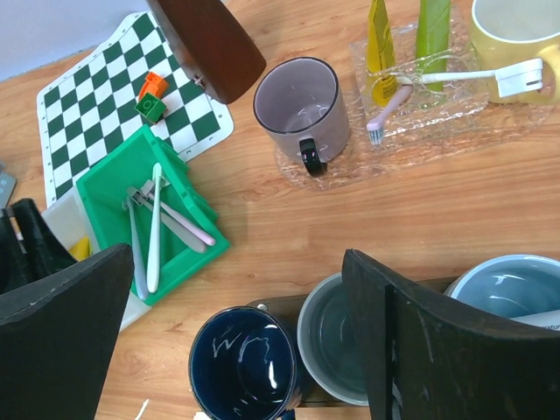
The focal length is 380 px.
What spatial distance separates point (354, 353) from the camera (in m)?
0.349

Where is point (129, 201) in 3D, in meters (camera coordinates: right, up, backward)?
(-0.202, 0.011, -0.491)

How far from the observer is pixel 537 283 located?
25.7 centimetres

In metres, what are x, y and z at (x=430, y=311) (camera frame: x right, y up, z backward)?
(0.032, -0.022, -0.084)

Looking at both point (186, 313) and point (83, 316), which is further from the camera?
point (186, 313)

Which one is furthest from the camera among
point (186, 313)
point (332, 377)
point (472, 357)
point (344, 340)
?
point (186, 313)

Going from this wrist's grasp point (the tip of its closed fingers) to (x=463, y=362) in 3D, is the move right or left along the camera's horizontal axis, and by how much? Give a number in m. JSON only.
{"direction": "right", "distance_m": 0.049}

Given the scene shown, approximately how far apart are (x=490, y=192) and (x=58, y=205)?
1.611ft

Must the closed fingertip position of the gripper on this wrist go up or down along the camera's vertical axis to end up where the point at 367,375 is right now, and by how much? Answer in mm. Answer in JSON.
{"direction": "down", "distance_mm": 34}

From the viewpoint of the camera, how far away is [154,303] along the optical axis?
17.01 inches

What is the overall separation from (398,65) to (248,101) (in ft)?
0.711

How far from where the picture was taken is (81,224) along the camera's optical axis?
501 mm

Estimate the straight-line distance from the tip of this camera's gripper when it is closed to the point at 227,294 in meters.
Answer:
0.294

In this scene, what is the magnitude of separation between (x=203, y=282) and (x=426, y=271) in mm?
245

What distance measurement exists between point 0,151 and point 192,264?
0.531m

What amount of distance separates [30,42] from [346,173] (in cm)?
67.4

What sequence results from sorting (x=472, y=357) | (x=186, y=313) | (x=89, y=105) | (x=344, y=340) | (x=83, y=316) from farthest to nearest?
(x=89, y=105) → (x=186, y=313) → (x=344, y=340) → (x=83, y=316) → (x=472, y=357)

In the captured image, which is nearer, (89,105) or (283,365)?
(283,365)

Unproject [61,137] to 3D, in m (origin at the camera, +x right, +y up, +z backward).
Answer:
(-0.379, 0.125, -0.620)

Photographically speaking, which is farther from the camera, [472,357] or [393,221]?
[393,221]

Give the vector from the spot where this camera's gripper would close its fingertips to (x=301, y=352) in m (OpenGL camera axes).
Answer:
(0.033, -0.086, -0.126)

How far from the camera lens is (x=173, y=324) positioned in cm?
43.9

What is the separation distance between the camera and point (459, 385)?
0.068m

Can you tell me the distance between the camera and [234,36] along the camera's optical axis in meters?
0.456

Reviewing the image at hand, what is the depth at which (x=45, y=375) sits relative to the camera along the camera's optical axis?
0.267ft

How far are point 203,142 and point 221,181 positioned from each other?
0.232ft

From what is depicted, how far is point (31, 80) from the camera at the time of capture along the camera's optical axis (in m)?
0.712
